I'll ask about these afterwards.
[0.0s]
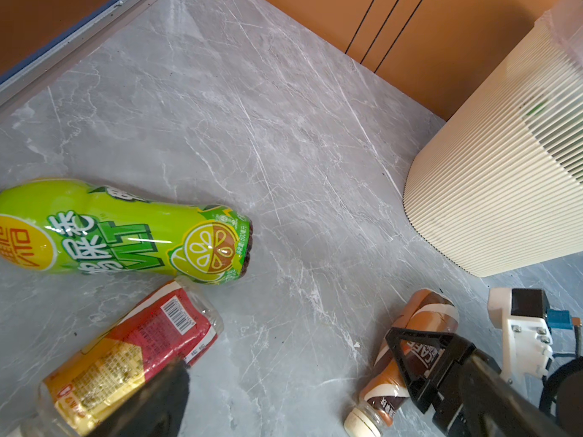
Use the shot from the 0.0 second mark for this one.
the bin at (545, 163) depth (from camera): 26 cm
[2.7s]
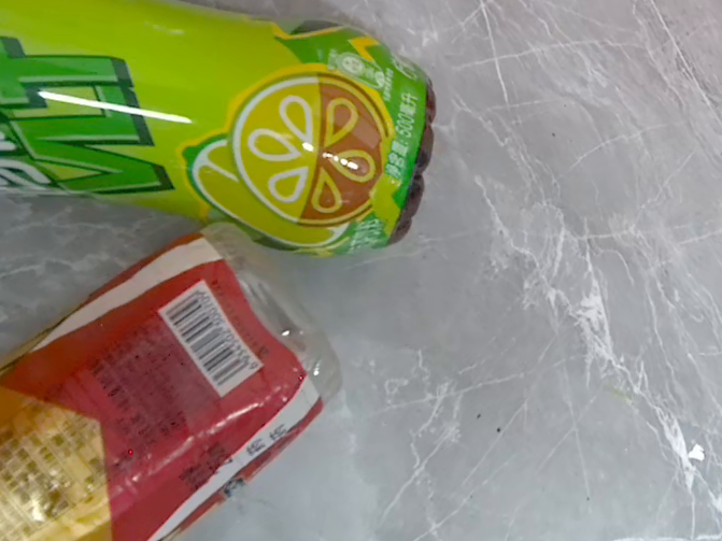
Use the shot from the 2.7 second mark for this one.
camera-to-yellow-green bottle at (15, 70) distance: 20 cm
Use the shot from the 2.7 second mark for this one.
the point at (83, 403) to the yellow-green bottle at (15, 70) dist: 8 cm
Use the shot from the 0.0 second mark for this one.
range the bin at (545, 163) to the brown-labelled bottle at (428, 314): 19 cm
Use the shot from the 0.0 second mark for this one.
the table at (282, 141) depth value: 41 cm
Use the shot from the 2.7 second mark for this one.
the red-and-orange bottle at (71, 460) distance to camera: 19 cm
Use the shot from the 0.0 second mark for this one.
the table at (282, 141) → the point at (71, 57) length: 25 cm
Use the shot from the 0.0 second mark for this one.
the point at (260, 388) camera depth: 27 cm
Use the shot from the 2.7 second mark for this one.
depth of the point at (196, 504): 20 cm
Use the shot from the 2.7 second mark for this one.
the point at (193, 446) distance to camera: 19 cm
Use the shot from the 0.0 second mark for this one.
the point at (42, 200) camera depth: 22 cm
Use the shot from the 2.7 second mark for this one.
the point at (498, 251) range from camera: 28 cm
